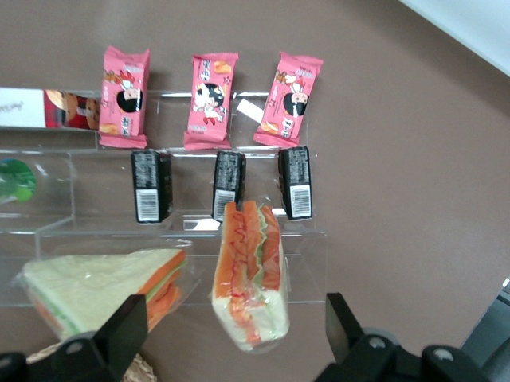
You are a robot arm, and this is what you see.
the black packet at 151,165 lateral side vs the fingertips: Left
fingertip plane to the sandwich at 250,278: 2.2 inches
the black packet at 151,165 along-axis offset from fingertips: 6.1 inches
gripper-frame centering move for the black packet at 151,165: 3.8 inches to the left, then 2.4 inches up
